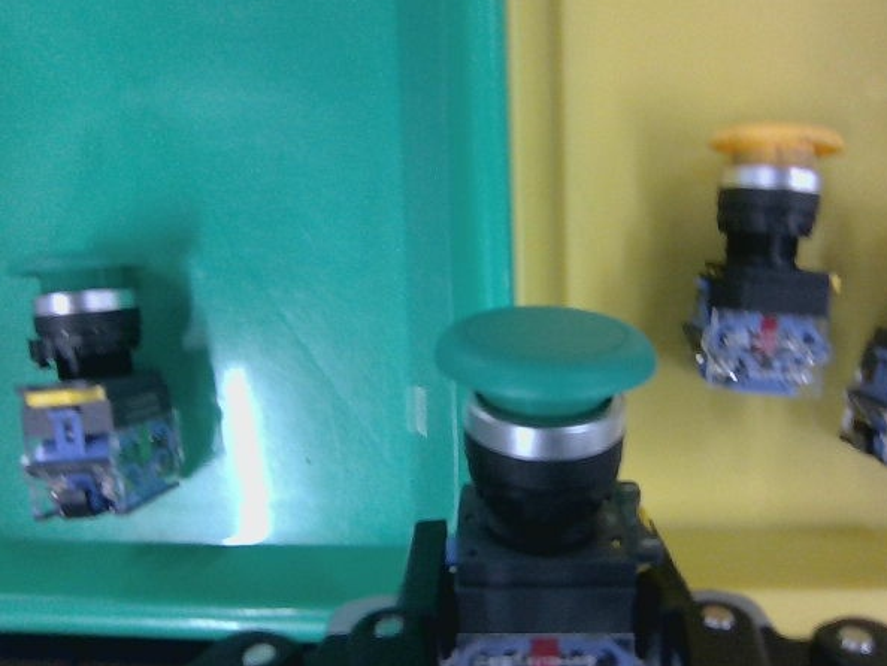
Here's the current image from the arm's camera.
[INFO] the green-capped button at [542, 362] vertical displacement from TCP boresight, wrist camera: 54 mm up
